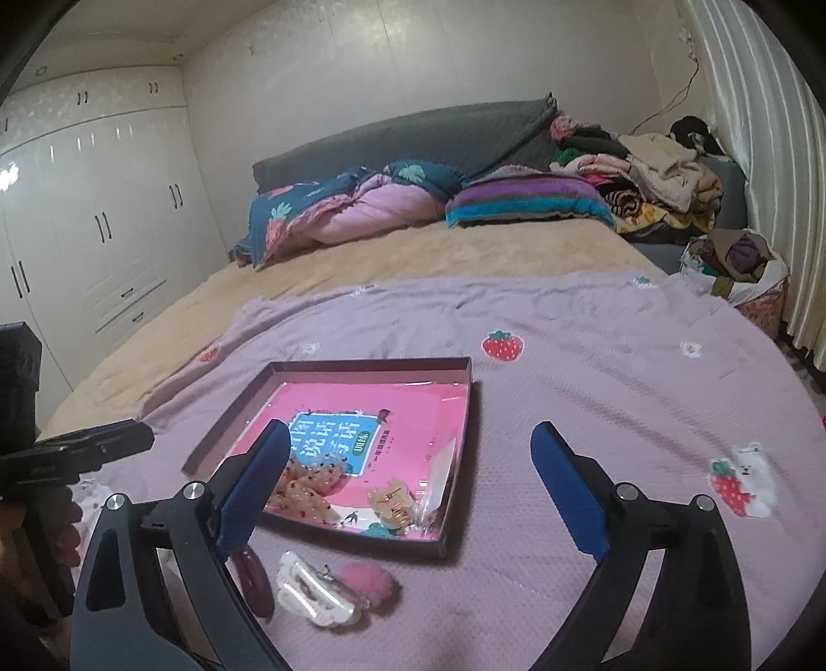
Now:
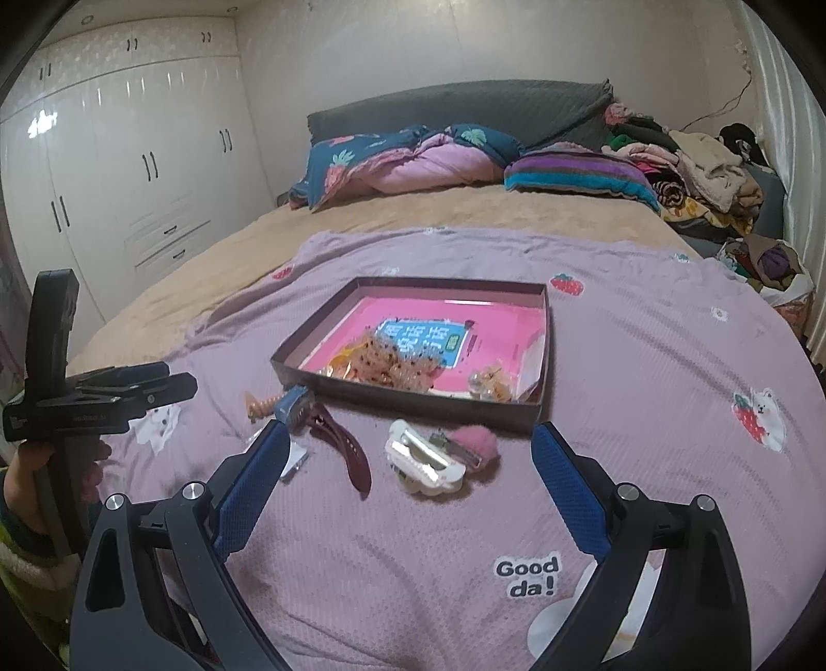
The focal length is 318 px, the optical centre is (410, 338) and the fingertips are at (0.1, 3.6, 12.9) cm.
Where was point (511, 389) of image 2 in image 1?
[417, 508]
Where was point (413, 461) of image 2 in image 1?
[302, 598]
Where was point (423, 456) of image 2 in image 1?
[313, 592]
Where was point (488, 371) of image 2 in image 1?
[386, 491]
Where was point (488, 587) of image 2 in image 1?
out of view
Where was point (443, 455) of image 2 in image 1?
[333, 593]
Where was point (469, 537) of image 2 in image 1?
[366, 669]
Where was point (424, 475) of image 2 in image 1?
[312, 614]
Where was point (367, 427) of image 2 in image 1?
[269, 546]
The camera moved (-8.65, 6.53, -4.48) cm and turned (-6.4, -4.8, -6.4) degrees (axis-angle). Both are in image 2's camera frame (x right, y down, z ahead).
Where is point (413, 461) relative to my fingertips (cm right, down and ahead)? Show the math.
Match in image 1: (302, 598)
Lens distortion: too large to triangulate
Estimated depth ≈ 23.6 cm
Right of the camera ≈ 0.3 cm
Down from the camera ≈ 9.6 cm
Offset = (right, down, depth) − fingertips = (0.3, 9.6, 23.6) − (0.1, 3.6, 12.9) = (0.2, 6.0, 10.7) cm
Between the fingers? no
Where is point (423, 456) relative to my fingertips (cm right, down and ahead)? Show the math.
Match in image 1: (313, 592)
Lens distortion: too large to triangulate
Estimated depth ≈ 23.9 cm
Right of the camera ≈ 1.0 cm
Down from the camera ≈ 9.3 cm
Offset = (right, down, depth) − fingertips = (1.0, 9.3, 23.9) − (0.1, 3.6, 12.9) = (0.9, 5.7, 11.0) cm
Between the fingers? no
